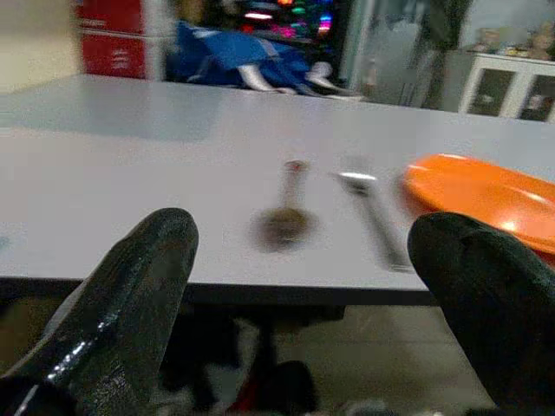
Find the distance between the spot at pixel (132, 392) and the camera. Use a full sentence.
From the lens, the spot at pixel (132, 392) is about 6.4 cm away.
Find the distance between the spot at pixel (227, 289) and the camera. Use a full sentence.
From the lens, the spot at pixel (227, 289) is about 21.4 cm away.
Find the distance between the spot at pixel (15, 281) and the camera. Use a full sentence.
From the lens, the spot at pixel (15, 281) is about 19.3 cm away.
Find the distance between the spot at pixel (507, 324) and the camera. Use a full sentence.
From the lens, the spot at pixel (507, 324) is about 6.7 cm away.
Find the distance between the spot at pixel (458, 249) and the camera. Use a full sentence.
From the lens, the spot at pixel (458, 249) is about 8.1 cm away.
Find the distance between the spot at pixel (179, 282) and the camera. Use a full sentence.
From the lens, the spot at pixel (179, 282) is about 8.7 cm away.
